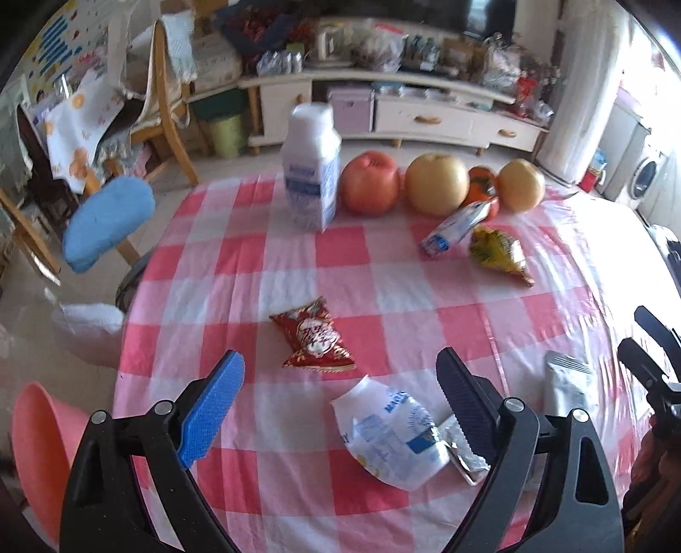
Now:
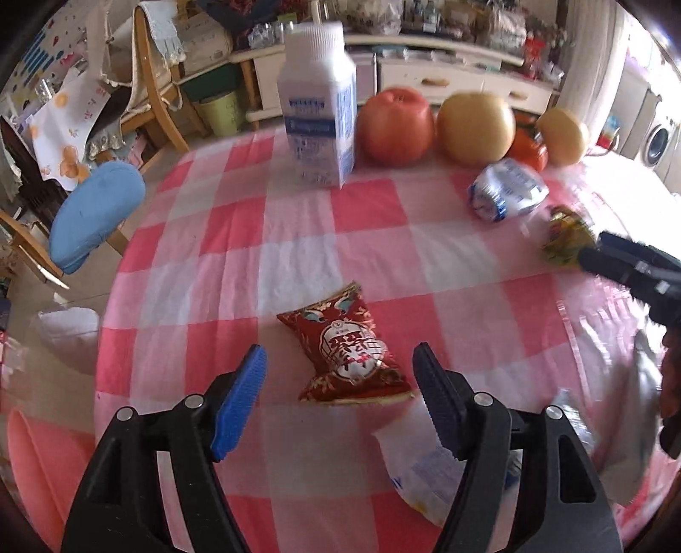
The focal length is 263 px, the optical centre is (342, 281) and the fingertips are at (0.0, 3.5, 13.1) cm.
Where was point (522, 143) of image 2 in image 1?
[475, 196]
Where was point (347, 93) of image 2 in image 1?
[332, 164]
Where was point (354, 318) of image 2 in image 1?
[319, 317]
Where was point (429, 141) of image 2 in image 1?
[394, 198]
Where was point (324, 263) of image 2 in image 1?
[306, 289]
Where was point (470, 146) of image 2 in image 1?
[429, 201]
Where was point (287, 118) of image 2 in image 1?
[286, 178]
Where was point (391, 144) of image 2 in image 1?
[363, 200]
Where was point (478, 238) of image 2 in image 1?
[423, 276]
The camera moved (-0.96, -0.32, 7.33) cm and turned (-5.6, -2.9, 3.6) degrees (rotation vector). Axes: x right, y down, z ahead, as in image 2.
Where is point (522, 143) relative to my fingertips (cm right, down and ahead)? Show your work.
Same point in image 1: (475, 196)
Lens distortion: too large to triangulate
Estimated depth ≈ 19.1 cm
Right of the camera ≈ 18.2 cm
Down from the camera ≈ -13.9 cm
Offset = (right, down, depth) - fingertips = (18.2, -13.9, 19.1) - (0.0, 3.5, 13.1) = (18.2, -17.4, 6.0) cm
Between the fingers? no
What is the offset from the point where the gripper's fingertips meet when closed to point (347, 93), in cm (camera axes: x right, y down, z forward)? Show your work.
Same point in image 1: (332, 164)
Lens distortion: too large to triangulate
Estimated depth ≈ 14.7 cm
Right of the camera ≈ 0.4 cm
Down from the camera ≈ -12.9 cm
Offset = (right, down, depth) - fingertips = (0.4, -12.9, 14.7) - (0.0, 3.5, 13.1) = (0.4, -16.4, 1.6) cm
Between the fingers? no
